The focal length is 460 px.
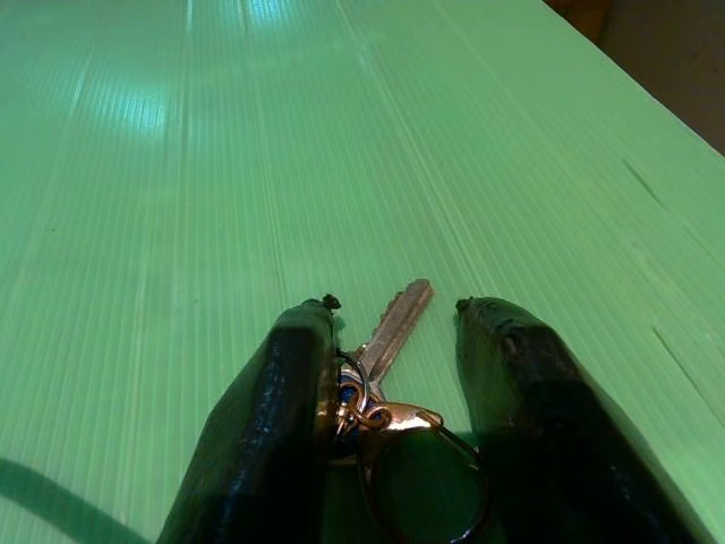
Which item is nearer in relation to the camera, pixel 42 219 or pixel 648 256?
pixel 648 256

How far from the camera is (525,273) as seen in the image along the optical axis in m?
0.117

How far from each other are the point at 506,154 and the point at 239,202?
3.39 inches

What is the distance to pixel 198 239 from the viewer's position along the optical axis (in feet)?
0.448

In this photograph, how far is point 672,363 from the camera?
0.099 m

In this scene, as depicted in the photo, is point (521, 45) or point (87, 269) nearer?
point (87, 269)

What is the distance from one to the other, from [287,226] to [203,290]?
0.100 ft

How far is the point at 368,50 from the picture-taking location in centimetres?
19.3

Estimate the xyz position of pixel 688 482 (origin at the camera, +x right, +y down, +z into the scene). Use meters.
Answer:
(0.061, 0.041, 0.085)

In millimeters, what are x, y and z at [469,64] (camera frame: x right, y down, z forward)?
(42, -80, 179)

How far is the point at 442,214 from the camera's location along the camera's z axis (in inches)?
5.20

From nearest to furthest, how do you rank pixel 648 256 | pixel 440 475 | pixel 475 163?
pixel 440 475, pixel 648 256, pixel 475 163

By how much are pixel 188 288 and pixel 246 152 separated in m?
0.058

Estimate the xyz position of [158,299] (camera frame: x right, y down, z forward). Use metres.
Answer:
(-0.056, 0.009, 0.124)

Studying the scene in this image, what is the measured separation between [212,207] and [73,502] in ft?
0.280

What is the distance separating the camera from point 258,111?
0.571 ft

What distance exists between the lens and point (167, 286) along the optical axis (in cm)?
12.7

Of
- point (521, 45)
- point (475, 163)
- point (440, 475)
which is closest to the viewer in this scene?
point (440, 475)

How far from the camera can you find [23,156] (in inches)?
6.75

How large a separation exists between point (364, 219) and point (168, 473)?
8.1cm

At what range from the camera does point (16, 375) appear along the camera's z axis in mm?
112

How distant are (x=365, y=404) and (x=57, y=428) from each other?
0.071m
